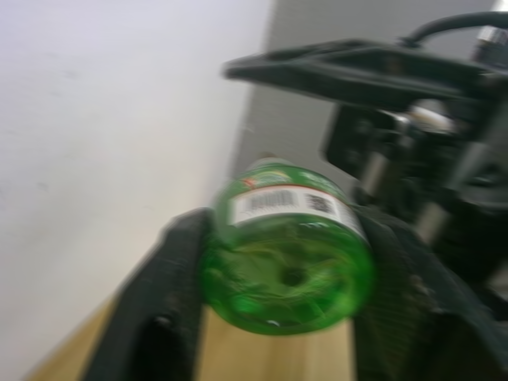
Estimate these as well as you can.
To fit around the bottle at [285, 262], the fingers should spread 4.1 cm.
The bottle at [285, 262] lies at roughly 7.4 cm from the camera.
